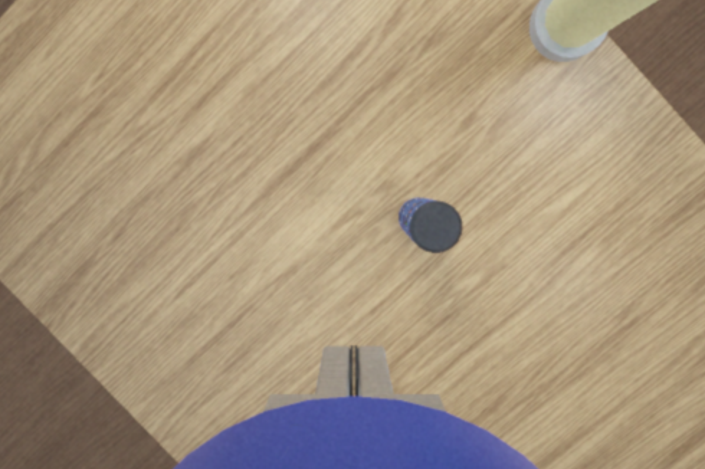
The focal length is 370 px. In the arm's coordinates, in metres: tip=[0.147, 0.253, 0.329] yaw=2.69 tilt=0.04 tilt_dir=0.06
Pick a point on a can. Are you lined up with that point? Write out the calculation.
Can: at (430, 223)
Where the gripper would land: (361, 239)
Offset right in the image ≈ 0.070 m
Offset up in the image ≈ 0.034 m
Image right, in the arm's axes = (cos(yaw), sin(yaw)) = (cos(2.69), sin(2.69)) = (-0.900, 0.436)
Image up, in the arm's axes = (-sin(yaw), cos(yaw)) = (-0.436, -0.900)
Move = offset right × image right + offset up × image up = 0.070 × (-0.900, 0.436) + 0.034 × (-0.436, -0.900) = (-0.078, 0.000) m
Target = tip + move = (0.147, 0.253) + (-0.078, 0.000) = (0.069, 0.253) m
Distance to move = √((-0.078)² + 0.000²) = 0.078 m
Lined up (within 0.02 m)? 0.078 ≥ 0.02, so no
